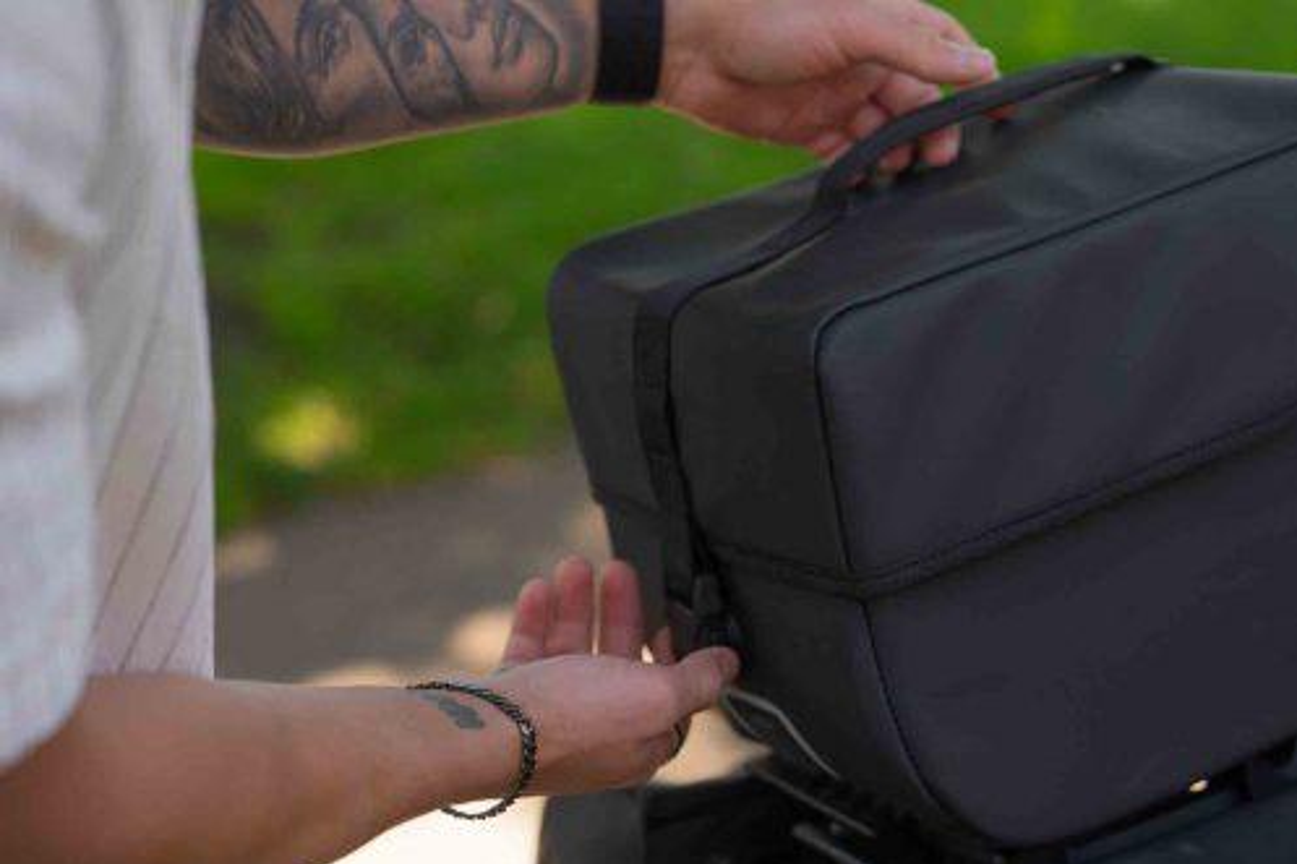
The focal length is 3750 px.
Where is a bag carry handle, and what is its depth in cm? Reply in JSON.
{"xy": [961, 113], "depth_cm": 176.0}
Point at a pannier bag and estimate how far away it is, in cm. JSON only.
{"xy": [1060, 434], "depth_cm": 164.4}
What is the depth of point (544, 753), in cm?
159.1
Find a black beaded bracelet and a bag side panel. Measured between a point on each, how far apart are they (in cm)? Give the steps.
Black beaded bracelet: pixel (520, 732), depth ≈ 157.4 cm
Bag side panel: pixel (1128, 340), depth ≈ 165.0 cm
Offset across the image ≈ 31.1 cm
Depth offset = 165.0 - 157.4 = 7.6 cm
Straight-line distance = √(offset across the image² + depth offset²) = √(31.1² + 7.6²) = 32.0 cm
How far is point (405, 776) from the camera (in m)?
1.499
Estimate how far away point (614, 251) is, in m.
1.819
